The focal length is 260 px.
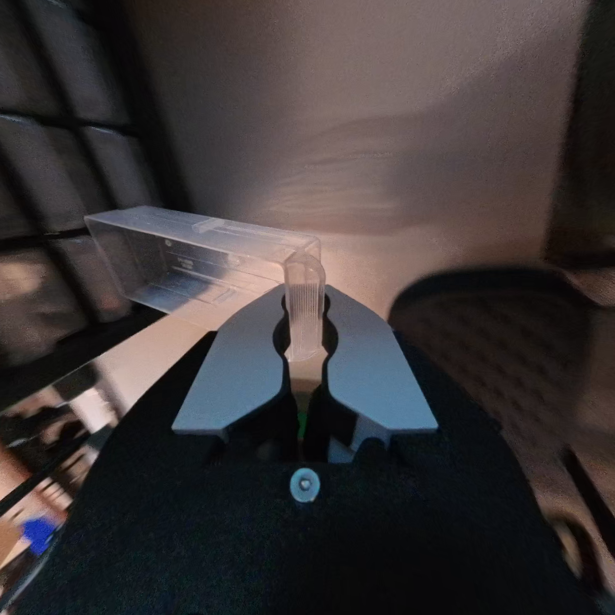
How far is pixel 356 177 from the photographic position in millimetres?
180

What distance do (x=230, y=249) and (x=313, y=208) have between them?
0.335 ft

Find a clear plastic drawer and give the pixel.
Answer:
(199, 263)

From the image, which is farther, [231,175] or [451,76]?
[231,175]

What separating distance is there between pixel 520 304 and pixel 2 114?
30.4 cm

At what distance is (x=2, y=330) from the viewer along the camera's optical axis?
13.0cm

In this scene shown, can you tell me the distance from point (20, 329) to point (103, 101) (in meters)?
0.150

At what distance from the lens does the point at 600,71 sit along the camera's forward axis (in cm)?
12.5

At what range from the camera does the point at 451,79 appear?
0.143 meters

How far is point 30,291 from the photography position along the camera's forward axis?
0.462ft

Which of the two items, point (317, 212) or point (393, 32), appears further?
point (317, 212)

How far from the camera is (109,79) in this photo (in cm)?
17.7

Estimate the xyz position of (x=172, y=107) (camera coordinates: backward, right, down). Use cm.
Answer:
(-19.9, -10.4, -15.4)

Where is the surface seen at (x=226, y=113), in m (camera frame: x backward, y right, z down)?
(-0.189, -0.059, -0.142)

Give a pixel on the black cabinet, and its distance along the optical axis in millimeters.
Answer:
[66, 159], 155 millimeters

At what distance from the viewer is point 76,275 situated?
0.525 feet

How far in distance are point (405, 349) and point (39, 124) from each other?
0.734ft

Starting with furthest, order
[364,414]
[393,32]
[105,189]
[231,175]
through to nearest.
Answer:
[231,175] → [105,189] → [393,32] → [364,414]

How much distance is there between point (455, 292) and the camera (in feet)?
0.574
